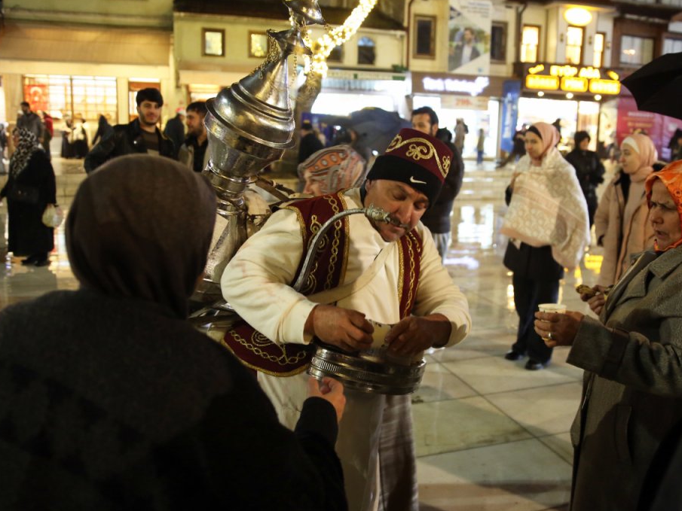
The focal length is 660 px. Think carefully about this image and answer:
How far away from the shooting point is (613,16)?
1164 inches

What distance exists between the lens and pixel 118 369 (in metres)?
1.10

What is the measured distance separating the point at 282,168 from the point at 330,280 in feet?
39.7

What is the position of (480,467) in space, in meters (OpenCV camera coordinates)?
(0.78, 1.20, 3.66)

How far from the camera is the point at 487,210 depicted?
50.1 feet

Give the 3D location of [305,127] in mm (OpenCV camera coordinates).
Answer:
(-575, -2111, 10908)

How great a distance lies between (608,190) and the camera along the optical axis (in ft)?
16.3

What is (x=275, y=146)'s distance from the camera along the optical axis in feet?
7.70

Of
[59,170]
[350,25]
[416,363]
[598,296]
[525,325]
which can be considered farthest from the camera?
[59,170]

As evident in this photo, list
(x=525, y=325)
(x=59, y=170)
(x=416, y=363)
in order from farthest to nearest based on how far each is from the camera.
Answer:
(x=59, y=170) → (x=525, y=325) → (x=416, y=363)

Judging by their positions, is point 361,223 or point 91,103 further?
point 91,103

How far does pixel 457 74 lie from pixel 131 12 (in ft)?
42.7

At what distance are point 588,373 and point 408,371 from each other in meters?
0.86

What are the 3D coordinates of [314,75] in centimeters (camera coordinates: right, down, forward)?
(-15, -105, 386)

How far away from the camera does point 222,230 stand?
2498 mm

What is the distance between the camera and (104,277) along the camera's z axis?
117 cm

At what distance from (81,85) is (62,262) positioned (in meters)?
18.1

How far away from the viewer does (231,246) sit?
2.46 metres

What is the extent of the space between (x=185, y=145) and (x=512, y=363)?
10.6ft

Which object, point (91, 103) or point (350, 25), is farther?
point (91, 103)

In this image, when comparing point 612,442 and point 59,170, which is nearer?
point 612,442

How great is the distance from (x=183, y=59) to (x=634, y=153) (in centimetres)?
2214

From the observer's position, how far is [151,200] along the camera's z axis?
1.16 meters
